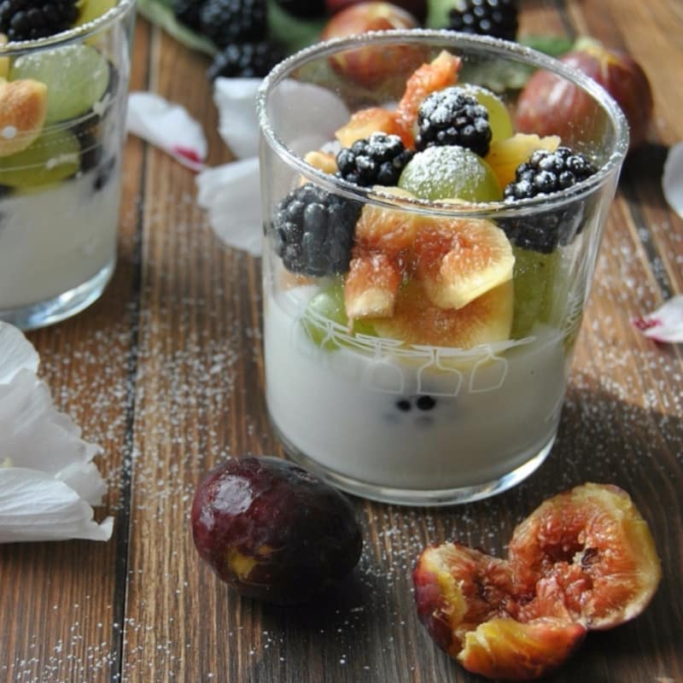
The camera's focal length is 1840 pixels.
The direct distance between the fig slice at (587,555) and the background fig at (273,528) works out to 7.2 cm.
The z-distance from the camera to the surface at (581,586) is 40.4 cm.
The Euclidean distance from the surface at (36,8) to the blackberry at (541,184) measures 14.3 cm.
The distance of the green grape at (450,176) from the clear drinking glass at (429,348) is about 3.9 cm.
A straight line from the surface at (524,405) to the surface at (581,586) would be 4.8 cm long.
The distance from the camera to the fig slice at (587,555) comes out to 41.1 cm.
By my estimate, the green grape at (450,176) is 41.2 cm from the camera.
